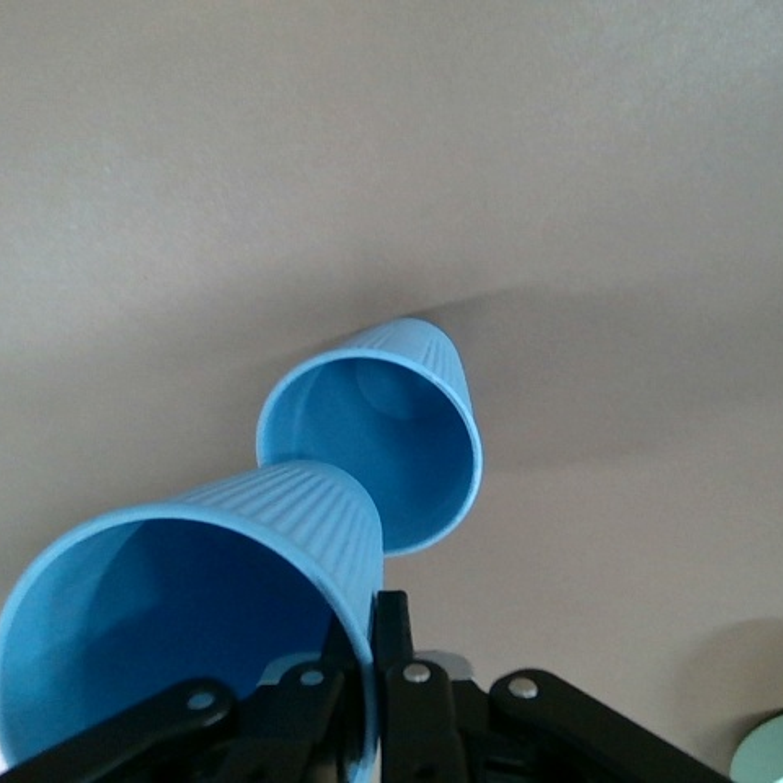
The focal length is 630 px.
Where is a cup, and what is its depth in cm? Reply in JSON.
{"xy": [219, 579], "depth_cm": 20.4}
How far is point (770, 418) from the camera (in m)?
0.308
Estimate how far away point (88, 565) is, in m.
0.156
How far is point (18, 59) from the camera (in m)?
0.287
